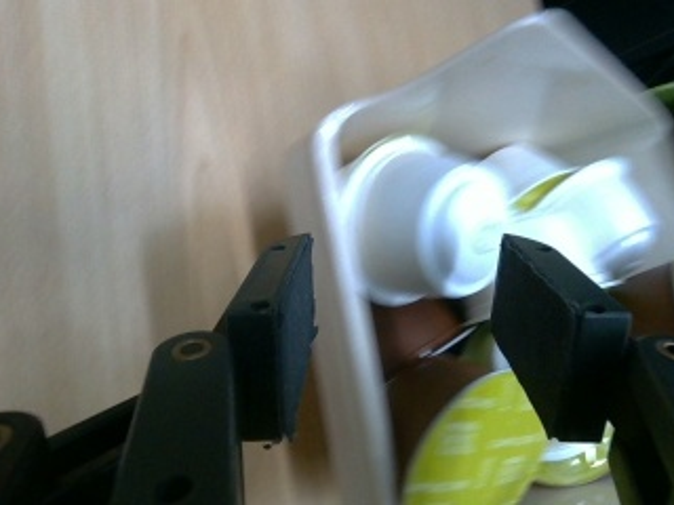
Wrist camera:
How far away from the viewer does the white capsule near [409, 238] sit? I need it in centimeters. about 12.0 cm
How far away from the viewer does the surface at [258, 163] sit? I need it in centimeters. about 18.6 cm
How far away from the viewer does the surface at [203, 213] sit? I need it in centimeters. about 16.3 cm
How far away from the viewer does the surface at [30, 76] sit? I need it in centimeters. about 13.5 cm
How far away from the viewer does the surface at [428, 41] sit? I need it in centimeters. about 32.0 cm
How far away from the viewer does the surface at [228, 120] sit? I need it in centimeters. about 18.1 cm
